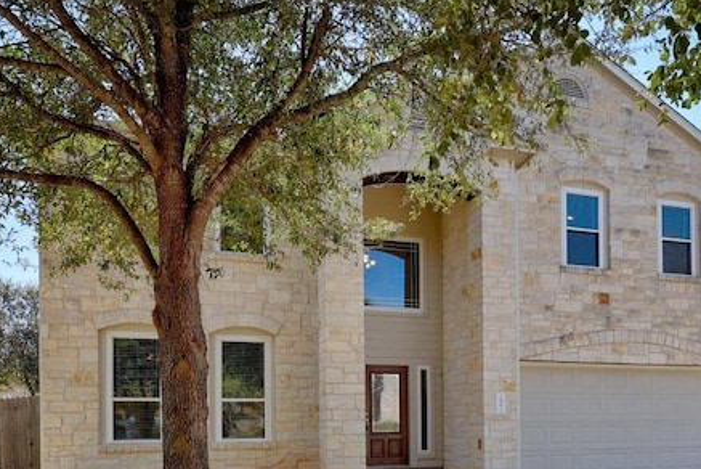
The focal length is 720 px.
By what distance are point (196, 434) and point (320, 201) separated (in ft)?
10.5

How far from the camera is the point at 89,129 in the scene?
6.60 metres

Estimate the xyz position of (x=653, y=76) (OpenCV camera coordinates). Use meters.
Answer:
(2.68, -1.40, 6.25)

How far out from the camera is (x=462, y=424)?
1343 cm

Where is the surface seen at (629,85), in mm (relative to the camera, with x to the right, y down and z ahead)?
(5817, -3093, 14749)

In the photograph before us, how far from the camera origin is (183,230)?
6259mm

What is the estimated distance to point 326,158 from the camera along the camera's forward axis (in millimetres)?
7759

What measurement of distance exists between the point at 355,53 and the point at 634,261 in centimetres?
947

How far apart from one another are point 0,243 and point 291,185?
11.1ft

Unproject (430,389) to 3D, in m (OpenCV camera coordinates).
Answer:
(1.63, 3.14, 14.60)

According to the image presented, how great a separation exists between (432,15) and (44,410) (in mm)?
8655

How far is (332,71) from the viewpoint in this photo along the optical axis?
719 centimetres

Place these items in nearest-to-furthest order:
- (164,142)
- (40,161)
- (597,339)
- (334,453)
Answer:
(164,142) → (40,161) → (334,453) → (597,339)

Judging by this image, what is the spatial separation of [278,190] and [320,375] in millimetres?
5369

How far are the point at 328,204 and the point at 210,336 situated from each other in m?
4.43

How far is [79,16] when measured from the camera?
6867 mm

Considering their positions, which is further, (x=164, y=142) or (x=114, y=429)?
(x=114, y=429)

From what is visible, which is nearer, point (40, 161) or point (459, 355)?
point (40, 161)

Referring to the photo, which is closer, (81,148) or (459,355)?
(81,148)

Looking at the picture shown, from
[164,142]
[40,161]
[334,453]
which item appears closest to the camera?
[164,142]

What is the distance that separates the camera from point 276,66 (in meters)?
7.12

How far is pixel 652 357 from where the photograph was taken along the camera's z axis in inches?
559

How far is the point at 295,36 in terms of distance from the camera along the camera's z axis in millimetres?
7050
